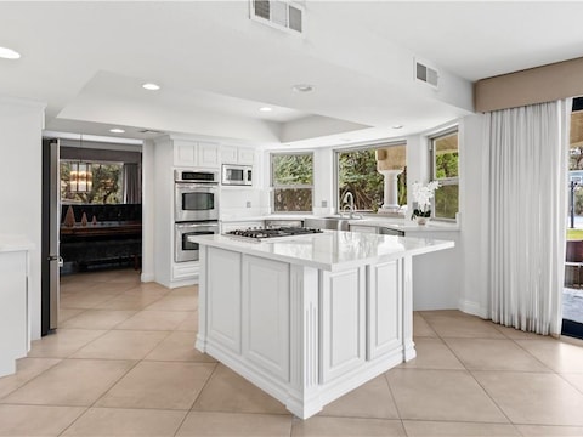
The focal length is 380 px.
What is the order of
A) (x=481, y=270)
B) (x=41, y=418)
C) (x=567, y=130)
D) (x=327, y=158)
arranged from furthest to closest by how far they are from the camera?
(x=327, y=158)
(x=481, y=270)
(x=567, y=130)
(x=41, y=418)

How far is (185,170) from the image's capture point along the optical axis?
210 inches

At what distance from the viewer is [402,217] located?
17.4 ft

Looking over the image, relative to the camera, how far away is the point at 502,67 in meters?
3.34

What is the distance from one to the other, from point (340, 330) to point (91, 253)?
17.2 feet

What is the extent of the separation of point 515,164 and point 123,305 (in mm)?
4355

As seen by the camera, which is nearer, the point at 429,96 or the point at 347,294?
the point at 347,294

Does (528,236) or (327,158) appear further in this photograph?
(327,158)

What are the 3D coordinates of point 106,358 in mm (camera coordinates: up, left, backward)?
(-1053, 1389, -2917)

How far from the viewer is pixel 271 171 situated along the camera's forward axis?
260 inches

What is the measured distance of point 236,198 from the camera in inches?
251

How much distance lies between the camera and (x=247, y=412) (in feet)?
7.11

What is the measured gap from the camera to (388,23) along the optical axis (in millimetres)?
2548

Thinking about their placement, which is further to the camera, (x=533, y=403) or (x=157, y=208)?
(x=157, y=208)

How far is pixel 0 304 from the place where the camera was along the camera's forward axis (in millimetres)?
2617

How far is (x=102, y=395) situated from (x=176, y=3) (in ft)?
7.34

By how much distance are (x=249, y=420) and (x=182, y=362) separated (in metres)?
0.95

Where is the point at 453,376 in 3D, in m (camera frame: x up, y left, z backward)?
(-1.07, -1.10, -2.57)

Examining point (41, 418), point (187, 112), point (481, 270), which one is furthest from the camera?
point (187, 112)

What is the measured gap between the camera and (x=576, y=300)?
3.40 metres

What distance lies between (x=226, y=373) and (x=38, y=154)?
245 cm

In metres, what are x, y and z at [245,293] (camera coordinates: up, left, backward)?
(-0.50, 0.30, -2.57)

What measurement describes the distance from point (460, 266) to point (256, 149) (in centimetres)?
364
